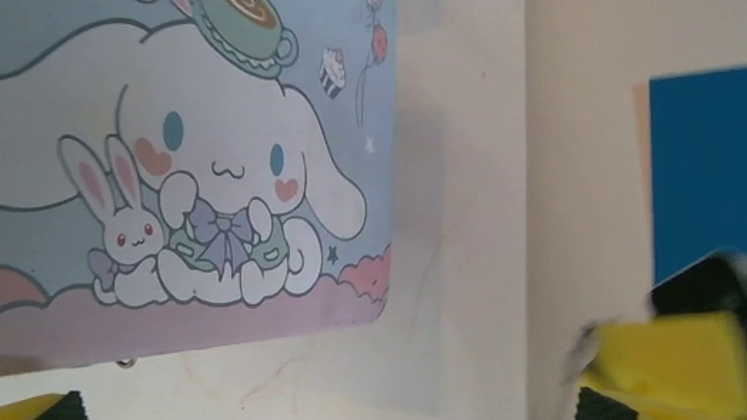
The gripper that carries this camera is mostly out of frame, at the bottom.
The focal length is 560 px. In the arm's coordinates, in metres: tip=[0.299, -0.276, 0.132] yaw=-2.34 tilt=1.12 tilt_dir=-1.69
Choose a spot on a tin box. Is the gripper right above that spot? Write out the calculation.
Tin box: at (77, 85)
Where the gripper would land: (166, 392)
Error right in the picture ≈ -0.025 m
Error up in the picture ≈ 0.057 m
Picture right, in the arm's axes = (cos(yaw), sin(yaw)) = (cos(-2.34), sin(-2.34)) = (-0.696, -0.718)
Picture up, in the arm's axes = (-sin(yaw), cos(yaw)) = (0.718, -0.696)
Move = error right × picture right + error up × picture up = -0.025 × (-0.696, -0.718) + 0.057 × (0.718, -0.696) = (0.058, -0.022) m
Goal = tip + move = (0.299, -0.276) + (0.058, -0.022) = (0.357, -0.298) m
Distance to move = √(0.058² + (-0.022)²) = 0.062 m
Lined up (within 0.02 m)? 0.062 ≥ 0.02, so no
